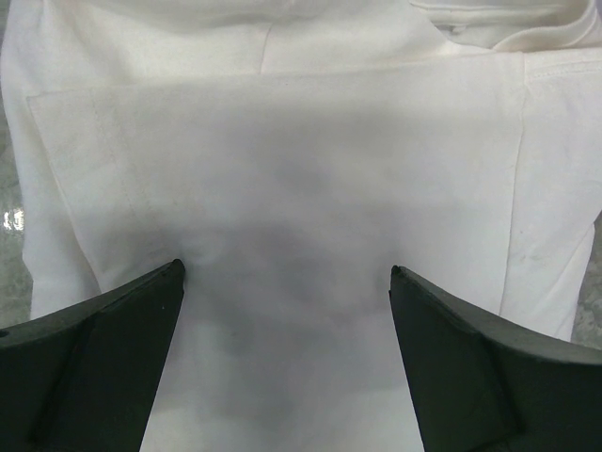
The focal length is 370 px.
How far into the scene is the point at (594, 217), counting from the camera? 17.6 centimetres
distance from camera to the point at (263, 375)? 16.8 centimetres
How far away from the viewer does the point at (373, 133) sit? 16.6 centimetres
